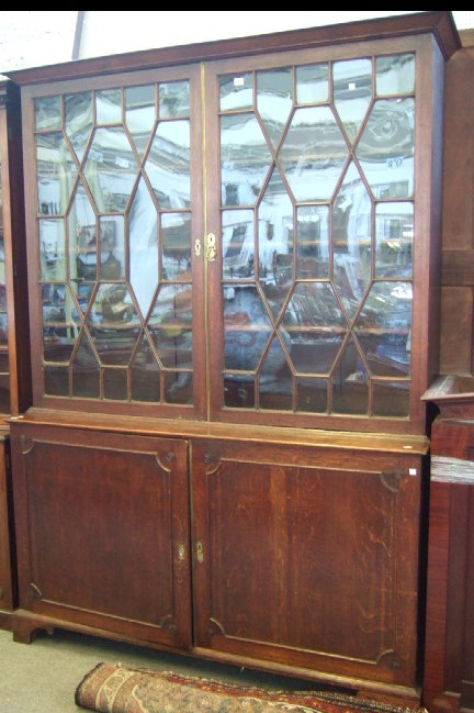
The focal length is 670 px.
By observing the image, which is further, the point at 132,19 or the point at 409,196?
the point at 132,19

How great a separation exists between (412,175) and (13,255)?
1344 mm

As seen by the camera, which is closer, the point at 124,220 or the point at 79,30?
the point at 124,220

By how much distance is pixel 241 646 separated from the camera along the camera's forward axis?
2.05 m

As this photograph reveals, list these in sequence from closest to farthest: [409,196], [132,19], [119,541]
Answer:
[409,196], [119,541], [132,19]

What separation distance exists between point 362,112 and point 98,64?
83cm

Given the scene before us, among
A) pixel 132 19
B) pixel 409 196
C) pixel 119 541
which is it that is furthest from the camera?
pixel 132 19

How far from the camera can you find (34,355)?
2.32 metres

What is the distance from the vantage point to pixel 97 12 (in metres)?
2.62

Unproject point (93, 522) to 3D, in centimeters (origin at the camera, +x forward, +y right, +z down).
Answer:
(220, -47, 54)

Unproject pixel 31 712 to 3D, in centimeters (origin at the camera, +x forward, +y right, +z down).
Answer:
(196, -60, 104)

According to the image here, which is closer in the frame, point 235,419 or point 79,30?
point 235,419

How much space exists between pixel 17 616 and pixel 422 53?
220 centimetres

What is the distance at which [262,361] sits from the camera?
202 centimetres

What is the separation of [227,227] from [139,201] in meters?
0.31

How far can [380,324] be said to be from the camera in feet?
6.23

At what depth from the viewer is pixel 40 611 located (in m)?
2.33

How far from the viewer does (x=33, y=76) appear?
85.4 inches

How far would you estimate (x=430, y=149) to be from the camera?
1795 millimetres

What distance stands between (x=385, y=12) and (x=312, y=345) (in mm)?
1136

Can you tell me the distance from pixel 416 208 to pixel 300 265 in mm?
359

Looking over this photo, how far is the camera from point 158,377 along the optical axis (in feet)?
7.06

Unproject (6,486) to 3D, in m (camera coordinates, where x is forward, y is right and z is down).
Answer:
(2.33, -0.80, 0.45)
